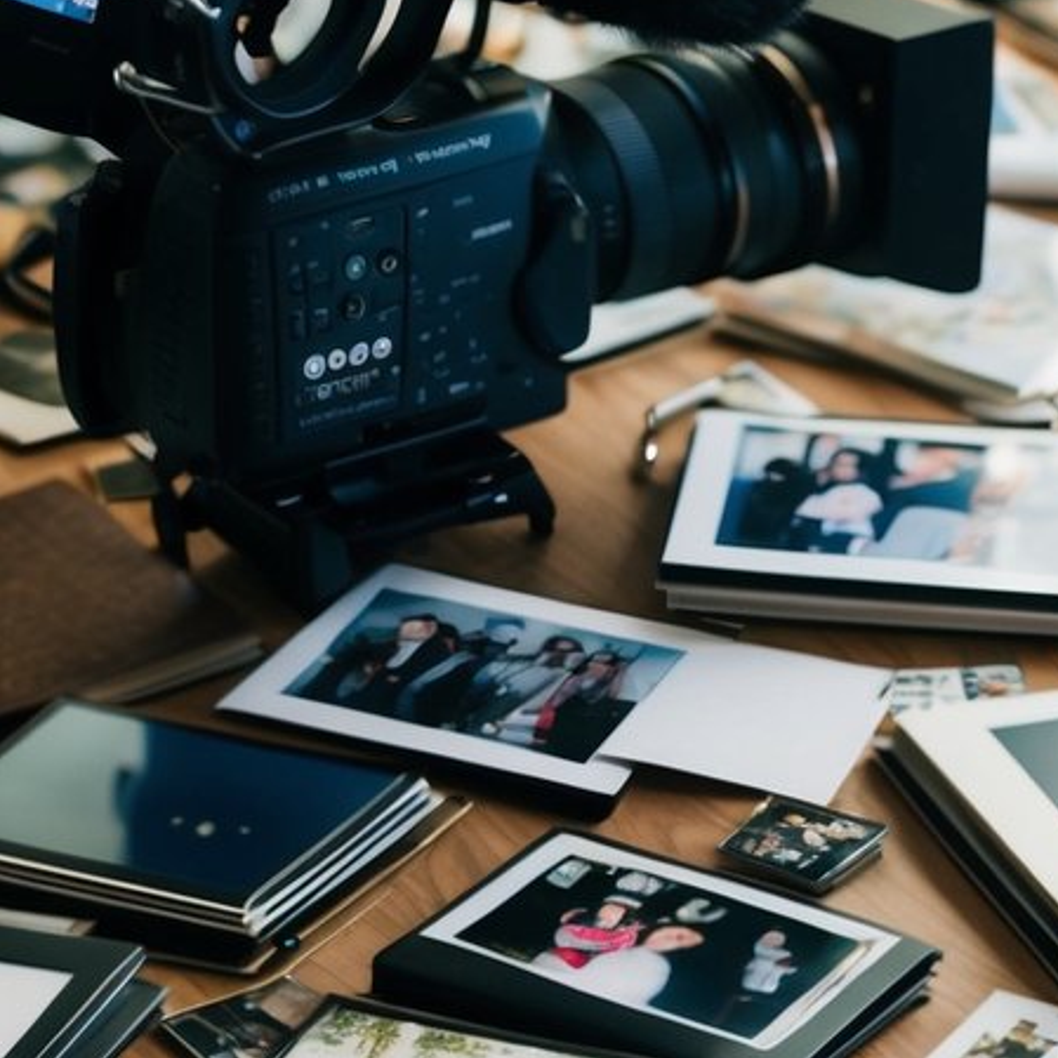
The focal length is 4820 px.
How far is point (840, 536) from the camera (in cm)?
146.7
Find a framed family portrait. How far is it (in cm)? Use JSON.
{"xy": [660, 964], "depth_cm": 130.0}
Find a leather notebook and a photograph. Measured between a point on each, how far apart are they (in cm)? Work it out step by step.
Leather notebook: at (15, 609), depth ~ 145.6 cm
Photograph: at (561, 689), depth ~ 141.8 cm
Difference in the image plane ~ 16.7 cm
Depth difference = 145.6 - 141.8 = 3.8 cm
Distance = sqrt(difference in the image plane**2 + depth difference**2) = sqrt(16.7**2 + 3.8**2) = 17.1 cm
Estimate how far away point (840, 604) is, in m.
1.45
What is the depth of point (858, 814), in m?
1.38
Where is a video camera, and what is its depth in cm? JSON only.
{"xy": [394, 163], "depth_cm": 139.3}
